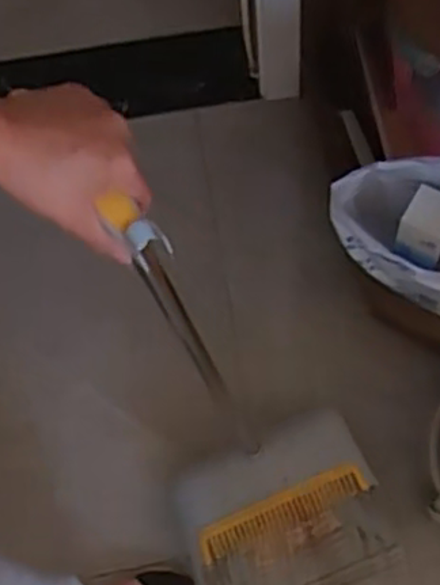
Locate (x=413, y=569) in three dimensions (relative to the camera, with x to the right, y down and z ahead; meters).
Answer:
(0.292, 0.418, 1.215)

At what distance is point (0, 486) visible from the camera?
136.0 cm

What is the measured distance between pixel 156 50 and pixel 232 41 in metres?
0.146

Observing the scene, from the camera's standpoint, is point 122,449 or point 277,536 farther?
point 122,449

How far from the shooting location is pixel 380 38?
1343mm

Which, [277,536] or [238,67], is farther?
[238,67]

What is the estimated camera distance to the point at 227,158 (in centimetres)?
158.7

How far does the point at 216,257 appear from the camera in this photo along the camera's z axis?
1.544 metres

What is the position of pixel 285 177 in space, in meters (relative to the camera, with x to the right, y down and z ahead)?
(0.119, -0.202, 1.508)

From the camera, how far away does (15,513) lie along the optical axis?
1330 millimetres

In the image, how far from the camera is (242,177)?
1557 mm

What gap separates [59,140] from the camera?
1.654 feet

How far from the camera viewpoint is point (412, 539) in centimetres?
123.4

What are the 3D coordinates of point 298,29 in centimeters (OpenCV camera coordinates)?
(14.0, -45.7, 151.1)

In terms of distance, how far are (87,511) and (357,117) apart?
2.541ft

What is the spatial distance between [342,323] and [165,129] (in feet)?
1.701

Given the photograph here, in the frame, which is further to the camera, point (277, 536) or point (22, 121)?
point (277, 536)

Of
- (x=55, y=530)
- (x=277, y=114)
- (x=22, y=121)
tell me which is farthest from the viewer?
(x=277, y=114)

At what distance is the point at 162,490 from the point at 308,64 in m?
0.780

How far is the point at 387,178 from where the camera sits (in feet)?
3.678

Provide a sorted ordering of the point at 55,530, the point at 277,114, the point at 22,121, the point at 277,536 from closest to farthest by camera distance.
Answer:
the point at 22,121 < the point at 277,536 < the point at 55,530 < the point at 277,114

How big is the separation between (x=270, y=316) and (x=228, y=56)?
51.8cm

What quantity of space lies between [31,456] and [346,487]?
52.8 cm
